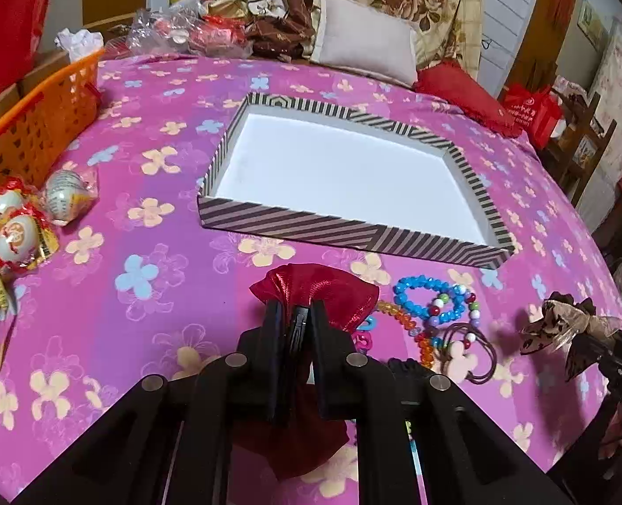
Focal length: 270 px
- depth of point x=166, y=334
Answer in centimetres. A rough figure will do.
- approx. 16 cm
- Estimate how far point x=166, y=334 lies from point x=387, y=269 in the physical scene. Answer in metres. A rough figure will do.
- approx. 0.19 m
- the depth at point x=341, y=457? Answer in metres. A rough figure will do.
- approx. 0.14 m
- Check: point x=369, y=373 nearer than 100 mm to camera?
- yes
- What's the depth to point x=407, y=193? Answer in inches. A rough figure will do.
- approx. 12 in
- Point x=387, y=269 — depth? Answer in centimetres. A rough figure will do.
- approx. 24 cm
